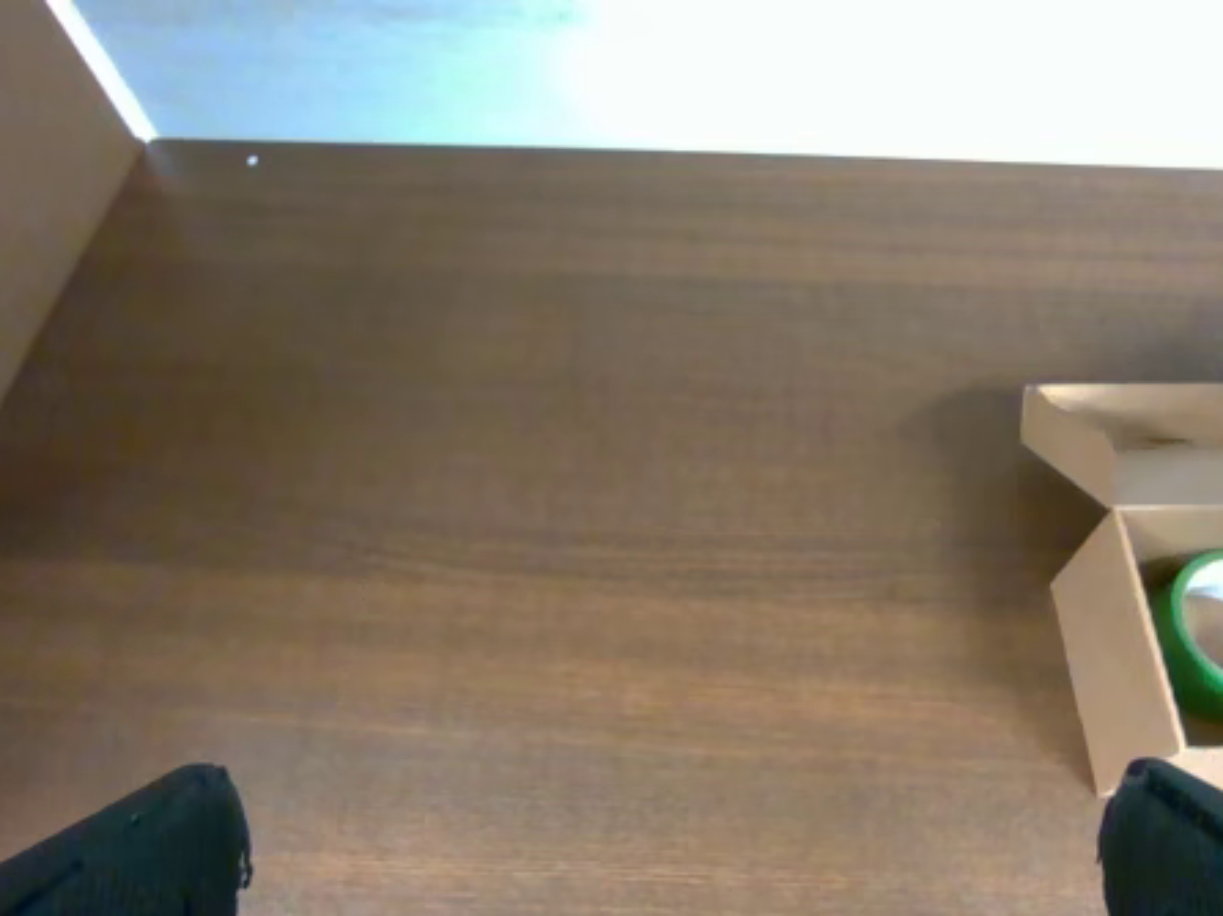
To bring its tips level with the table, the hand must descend 0.425 m.
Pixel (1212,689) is 0.045 m above the table.
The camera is 0.524 m above the table.
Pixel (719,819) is 0.000 m above the table.
